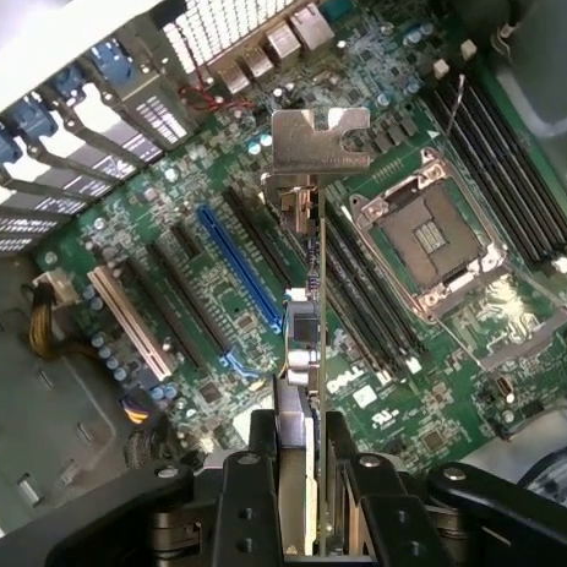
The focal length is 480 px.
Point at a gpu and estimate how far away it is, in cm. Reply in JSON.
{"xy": [319, 347], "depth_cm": 14.3}
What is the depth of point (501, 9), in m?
0.270
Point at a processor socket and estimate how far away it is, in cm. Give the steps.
Pixel: (439, 236)
Edges: (396, 186), (467, 292)
Size in pixels = sqrt((467 - 396)^2 + (292 - 186)^2) = 128 px
Actual size: about 8.3 cm
Distance from the camera = focal length * actual size / size in pixels = 480 * 8.3 / 128 = 31.1 cm
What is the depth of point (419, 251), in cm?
31.7
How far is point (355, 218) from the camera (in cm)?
31.8
